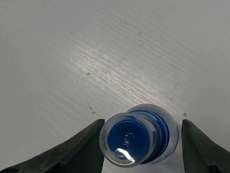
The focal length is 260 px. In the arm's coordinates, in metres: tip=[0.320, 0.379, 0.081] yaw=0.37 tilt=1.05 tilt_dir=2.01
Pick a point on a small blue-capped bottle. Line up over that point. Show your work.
Small blue-capped bottle: pixel (134, 141)
Going straight down, the gripper lands at: (142, 126)
Error right in the picture ≈ 0.009 m (measured parallel to the ground, though from here the point appears left of the landing spot)
Error up in the picture ≈ -0.008 m
Picture right, in the arm's axes = (cos(yaw), sin(yaw)) = (cos(0.37), sin(0.37)) = (0.932, 0.362)
Picture up, in the arm's axes = (-sin(yaw), cos(yaw)) = (-0.362, 0.932)
Move = error right × picture right + error up × picture up = 0.009 × (0.932, 0.362) + (-0.008) × (-0.362, 0.932) = (0.011, -0.004) m
Target = tip + move = (0.320, 0.379) + (0.011, -0.004) = (0.331, 0.375) m
Length of the move = √(0.011² + (-0.004)²) = 0.012 m
Lined up to begin with (within 0.02 m)? 0.012 < 0.02, so yes
